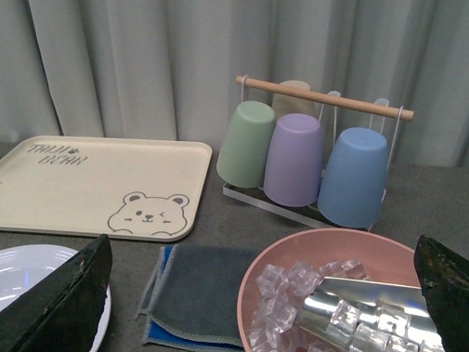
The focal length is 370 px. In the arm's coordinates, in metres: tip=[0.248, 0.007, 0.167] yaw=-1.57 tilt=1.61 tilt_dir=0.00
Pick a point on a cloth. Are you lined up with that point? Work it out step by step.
Cloth: pixel (197, 296)
Spot straight below the gripper: below the picture
Gap right in the picture ≈ -0.047 m
Gap up in the picture ≈ 0.217 m
Picture right, in the arm's axes = (cos(yaw), sin(yaw)) = (cos(-1.57), sin(-1.57)) = (0.001, -1.000)
Picture up, in the arm's axes = (-sin(yaw), cos(yaw)) = (1.000, 0.001)
Move = gap right · picture right + gap up · picture up = -0.047 · (0.001, -1.000) + 0.217 · (1.000, 0.001) = (0.217, 0.047) m
Target = tip + move = (0.248, 0.007) + (0.217, 0.047) = (0.465, 0.054) m
Length of the move = √(0.217² + 0.047²) = 0.222 m
Lined up (within 0.02 m)? 0.222 ≥ 0.02, so no
